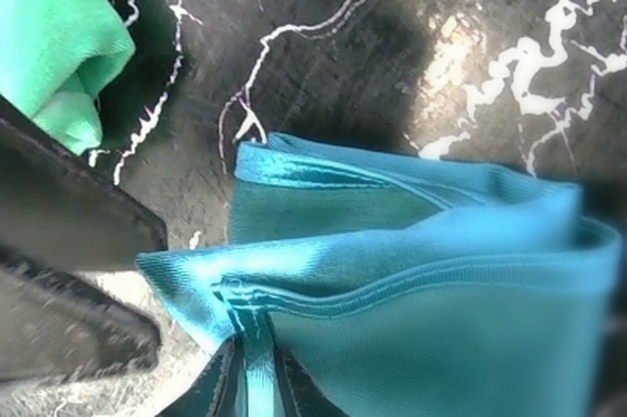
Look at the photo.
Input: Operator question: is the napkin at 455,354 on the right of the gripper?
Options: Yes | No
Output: Yes
